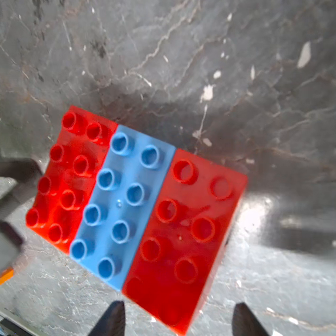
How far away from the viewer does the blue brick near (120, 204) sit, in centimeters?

Around 9.9 cm.

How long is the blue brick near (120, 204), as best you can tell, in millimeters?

around 61 mm

